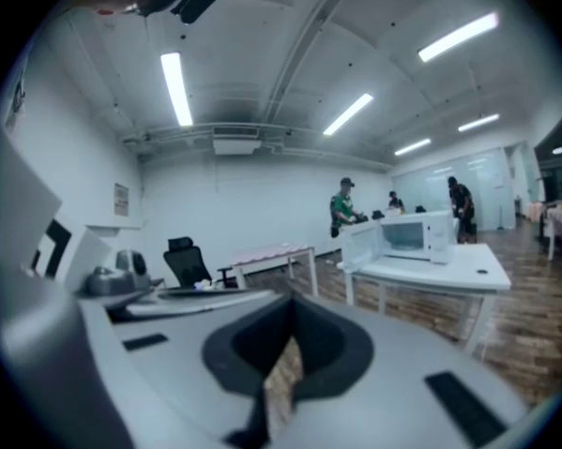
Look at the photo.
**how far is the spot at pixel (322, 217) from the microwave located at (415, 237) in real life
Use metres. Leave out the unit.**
3.13

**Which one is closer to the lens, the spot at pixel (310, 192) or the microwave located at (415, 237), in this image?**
microwave located at (415, 237)

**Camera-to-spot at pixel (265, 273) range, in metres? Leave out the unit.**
3.13

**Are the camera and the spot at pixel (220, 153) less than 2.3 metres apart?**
No

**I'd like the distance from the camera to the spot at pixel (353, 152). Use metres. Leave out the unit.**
4.12

